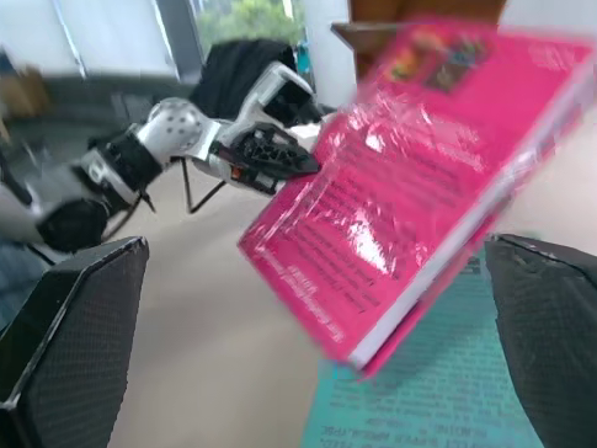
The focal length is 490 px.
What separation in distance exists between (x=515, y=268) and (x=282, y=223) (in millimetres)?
293

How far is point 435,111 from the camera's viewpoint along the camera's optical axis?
1.078 ft

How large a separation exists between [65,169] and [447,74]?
1.205ft

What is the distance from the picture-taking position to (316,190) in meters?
0.374

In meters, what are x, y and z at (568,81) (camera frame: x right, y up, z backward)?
(0.151, 0.080, -0.275)

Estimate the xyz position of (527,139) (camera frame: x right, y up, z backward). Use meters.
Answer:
(0.128, 0.047, -0.276)

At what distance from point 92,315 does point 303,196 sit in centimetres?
31.1

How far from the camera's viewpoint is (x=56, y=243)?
0.460 m

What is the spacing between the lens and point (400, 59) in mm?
373

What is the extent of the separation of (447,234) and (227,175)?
9.38 inches

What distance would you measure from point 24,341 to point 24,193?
17.34 inches

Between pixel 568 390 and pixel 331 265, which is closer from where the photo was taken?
pixel 568 390

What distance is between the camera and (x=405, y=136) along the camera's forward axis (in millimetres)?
337

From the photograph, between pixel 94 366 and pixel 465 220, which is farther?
pixel 465 220

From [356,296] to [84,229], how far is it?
0.985 ft

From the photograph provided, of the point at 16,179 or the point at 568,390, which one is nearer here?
the point at 568,390

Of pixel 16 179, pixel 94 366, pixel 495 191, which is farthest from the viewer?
pixel 16 179

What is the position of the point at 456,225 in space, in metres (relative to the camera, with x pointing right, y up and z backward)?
(0.089, -0.001, -0.280)

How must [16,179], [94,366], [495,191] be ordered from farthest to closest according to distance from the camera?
[16,179], [495,191], [94,366]

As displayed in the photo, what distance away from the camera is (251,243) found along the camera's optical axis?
15.42 inches

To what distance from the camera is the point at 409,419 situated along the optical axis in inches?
12.53

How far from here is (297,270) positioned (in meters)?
0.345

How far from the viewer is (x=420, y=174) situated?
315 mm
